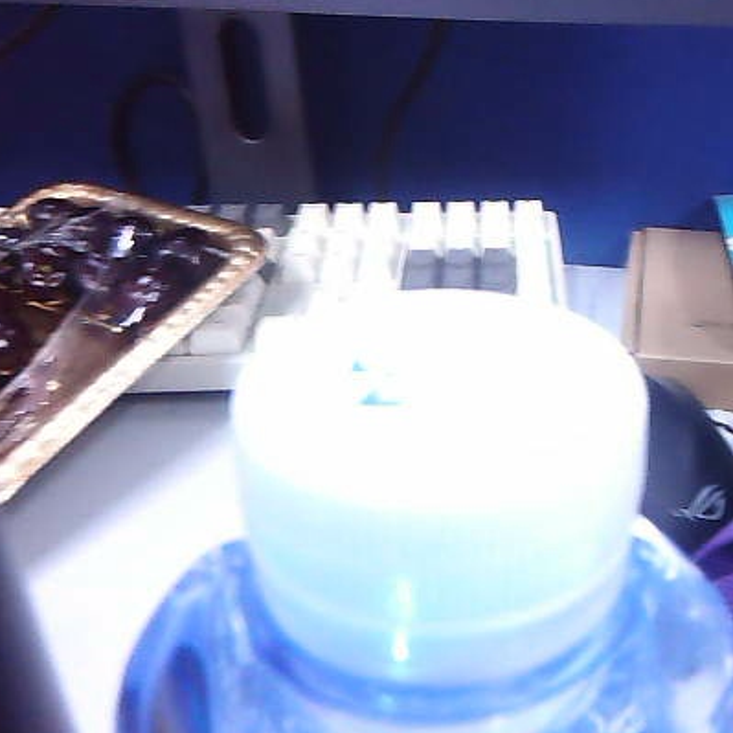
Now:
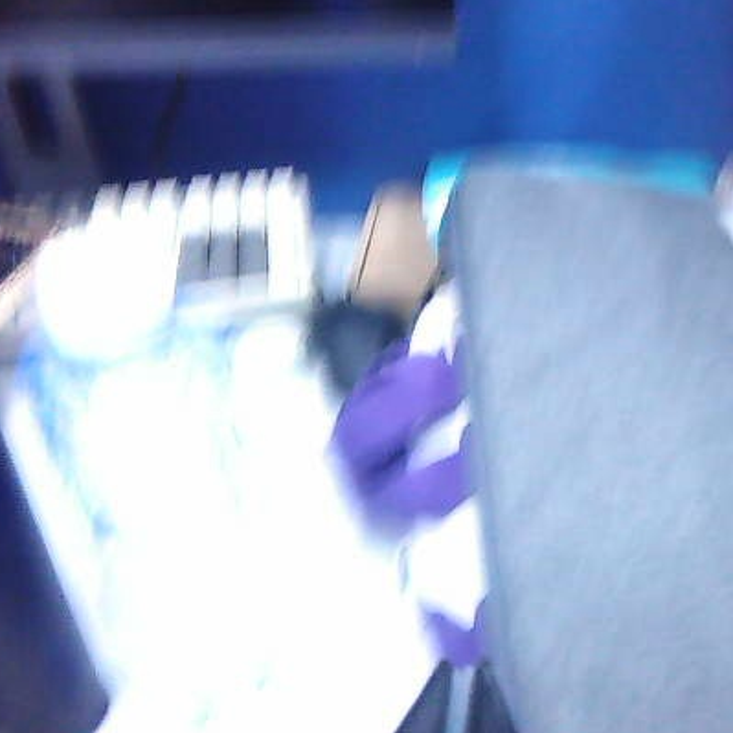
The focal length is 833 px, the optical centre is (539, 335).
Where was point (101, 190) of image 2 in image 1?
[308, 194]
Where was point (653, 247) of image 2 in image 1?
out of view
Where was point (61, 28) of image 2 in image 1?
out of view
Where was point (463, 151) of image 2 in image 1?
out of view
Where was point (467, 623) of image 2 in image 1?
out of view
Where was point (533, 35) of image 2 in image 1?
out of view
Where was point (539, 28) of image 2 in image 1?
out of view
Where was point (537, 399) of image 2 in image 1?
out of view
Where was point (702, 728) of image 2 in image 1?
out of view
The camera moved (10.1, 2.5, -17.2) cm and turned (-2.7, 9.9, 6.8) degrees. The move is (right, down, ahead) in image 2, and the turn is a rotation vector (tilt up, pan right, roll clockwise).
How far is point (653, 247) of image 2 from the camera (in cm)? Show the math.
In image 1: out of view, so can't triangulate
Depth ≈ 46.2 cm
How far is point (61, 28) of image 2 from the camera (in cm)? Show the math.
In image 1: out of view, so can't triangulate
Depth ≈ 51.2 cm
